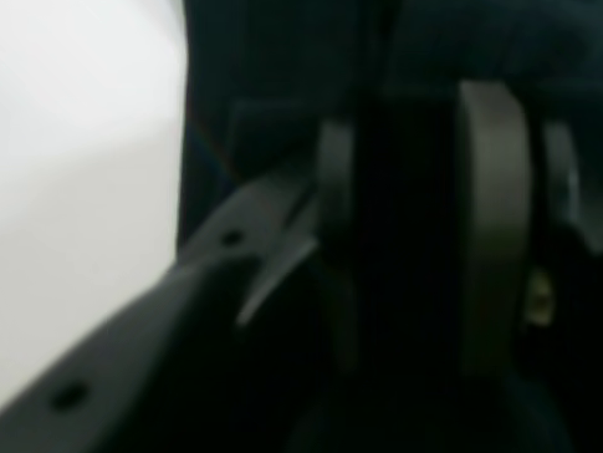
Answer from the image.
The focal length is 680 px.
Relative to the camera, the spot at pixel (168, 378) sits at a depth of 7cm.
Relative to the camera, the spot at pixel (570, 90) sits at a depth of 11cm.
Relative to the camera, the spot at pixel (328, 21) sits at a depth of 12cm.
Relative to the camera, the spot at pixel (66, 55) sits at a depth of 14cm.
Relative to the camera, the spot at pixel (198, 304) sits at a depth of 8cm.
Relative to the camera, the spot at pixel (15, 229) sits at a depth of 14cm.
